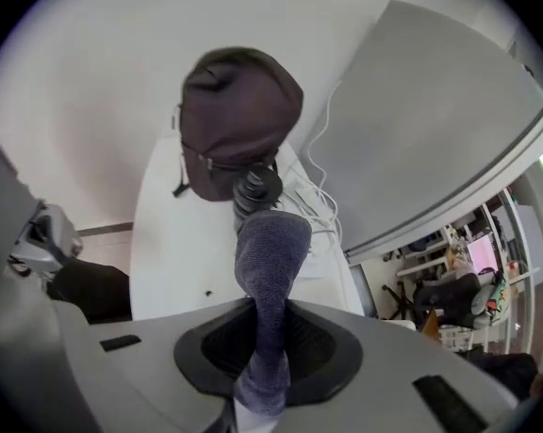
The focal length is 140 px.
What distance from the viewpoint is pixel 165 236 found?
31.7 centimetres

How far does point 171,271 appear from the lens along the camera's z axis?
283 mm

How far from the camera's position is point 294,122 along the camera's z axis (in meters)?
0.269

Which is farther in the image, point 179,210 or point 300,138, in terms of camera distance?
point 300,138

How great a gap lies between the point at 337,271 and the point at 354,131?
1.544 feet

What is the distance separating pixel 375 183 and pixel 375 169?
0.139 feet

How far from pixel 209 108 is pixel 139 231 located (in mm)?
348

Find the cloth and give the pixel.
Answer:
[269,255]

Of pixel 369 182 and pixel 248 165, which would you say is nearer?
pixel 248 165

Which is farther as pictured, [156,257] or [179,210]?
[179,210]

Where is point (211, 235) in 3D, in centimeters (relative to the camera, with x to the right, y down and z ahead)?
(-15.9, 5.1, 35.8)

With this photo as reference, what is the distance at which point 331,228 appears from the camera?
44.9 cm

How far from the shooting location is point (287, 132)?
28.4 cm

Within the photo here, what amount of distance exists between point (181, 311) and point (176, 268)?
10.0cm

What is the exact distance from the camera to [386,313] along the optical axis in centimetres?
108.0

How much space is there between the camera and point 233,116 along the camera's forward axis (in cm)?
23.5

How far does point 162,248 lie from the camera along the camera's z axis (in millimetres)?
301

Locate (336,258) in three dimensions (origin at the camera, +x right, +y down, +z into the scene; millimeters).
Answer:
(200, 129, 406)
